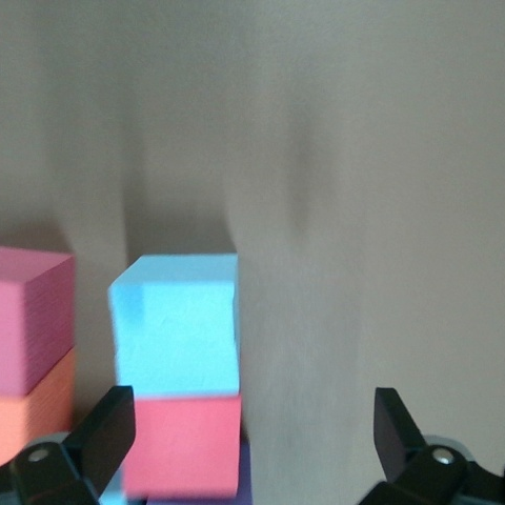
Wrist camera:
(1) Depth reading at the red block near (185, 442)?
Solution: 204 millimeters
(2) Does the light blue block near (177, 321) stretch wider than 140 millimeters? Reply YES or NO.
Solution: NO
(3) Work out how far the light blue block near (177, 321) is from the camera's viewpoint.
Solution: 189 millimeters
